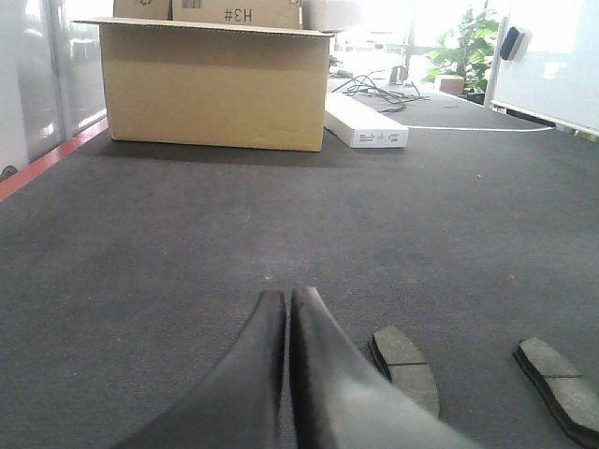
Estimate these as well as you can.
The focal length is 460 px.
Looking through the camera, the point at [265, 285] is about 478 mm away.
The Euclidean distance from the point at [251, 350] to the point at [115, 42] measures 952 mm.
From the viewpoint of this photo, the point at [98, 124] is 1192 mm away.
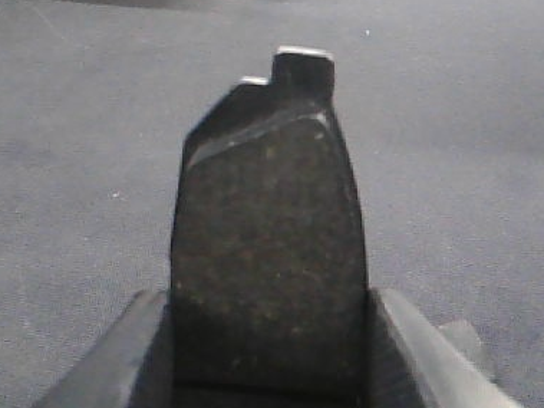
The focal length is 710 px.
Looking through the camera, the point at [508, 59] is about 800 mm away.
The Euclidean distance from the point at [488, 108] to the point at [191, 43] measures 363 mm.
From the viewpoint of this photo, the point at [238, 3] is 968 mm away.
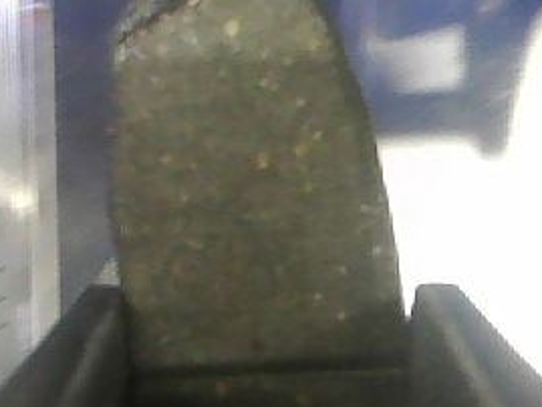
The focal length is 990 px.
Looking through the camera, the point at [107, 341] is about 109 mm away.
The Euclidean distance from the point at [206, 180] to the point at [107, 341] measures 22 mm.
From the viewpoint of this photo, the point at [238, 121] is 119 mm away.
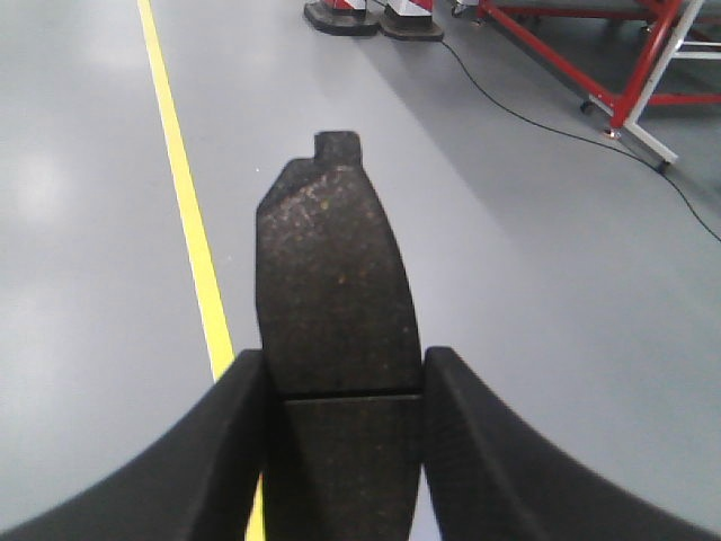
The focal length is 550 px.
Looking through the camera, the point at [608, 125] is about 2590 mm away.
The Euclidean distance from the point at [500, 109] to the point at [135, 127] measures 1621 mm.
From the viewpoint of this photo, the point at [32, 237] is 1522 mm away.
